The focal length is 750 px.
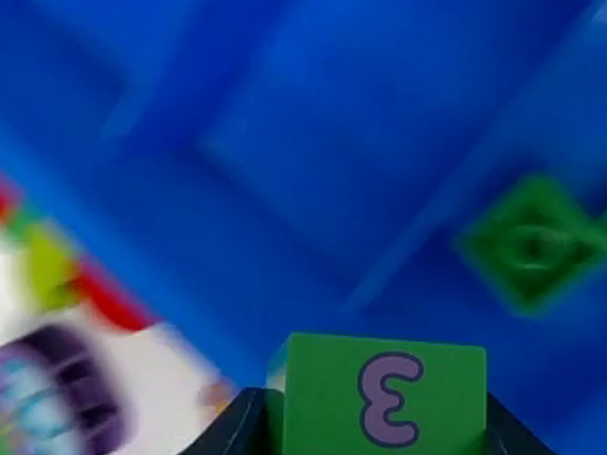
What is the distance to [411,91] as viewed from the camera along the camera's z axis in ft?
0.78

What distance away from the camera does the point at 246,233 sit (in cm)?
24.1

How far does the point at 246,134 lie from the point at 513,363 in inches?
4.72

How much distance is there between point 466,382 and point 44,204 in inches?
5.12

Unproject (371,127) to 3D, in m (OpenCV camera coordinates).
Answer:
(0.023, -0.032, 0.246)

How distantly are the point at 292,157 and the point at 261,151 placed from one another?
0.01 meters

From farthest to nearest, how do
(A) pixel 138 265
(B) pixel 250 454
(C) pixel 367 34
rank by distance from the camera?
(C) pixel 367 34 → (A) pixel 138 265 → (B) pixel 250 454

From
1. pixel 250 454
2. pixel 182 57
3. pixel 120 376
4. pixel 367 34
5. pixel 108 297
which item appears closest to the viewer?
pixel 250 454

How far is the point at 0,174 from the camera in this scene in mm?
205

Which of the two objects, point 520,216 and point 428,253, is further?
point 428,253

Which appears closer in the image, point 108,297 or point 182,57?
point 182,57

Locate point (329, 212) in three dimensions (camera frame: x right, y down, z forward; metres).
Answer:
(0.010, -0.005, 0.257)

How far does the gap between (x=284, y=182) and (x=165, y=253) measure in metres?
0.07

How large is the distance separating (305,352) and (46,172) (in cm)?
11.3

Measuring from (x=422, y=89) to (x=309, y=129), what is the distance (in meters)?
0.04

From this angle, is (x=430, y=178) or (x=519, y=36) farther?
(x=430, y=178)

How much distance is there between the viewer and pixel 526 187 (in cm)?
20.9

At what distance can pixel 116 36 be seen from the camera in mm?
275

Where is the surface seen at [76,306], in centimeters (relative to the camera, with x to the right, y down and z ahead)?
(-9.3, 3.3, 31.8)

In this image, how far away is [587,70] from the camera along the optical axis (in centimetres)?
21.5

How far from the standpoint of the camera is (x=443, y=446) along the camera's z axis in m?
0.11

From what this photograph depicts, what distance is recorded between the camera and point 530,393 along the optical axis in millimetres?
242

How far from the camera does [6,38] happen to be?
9.79 inches
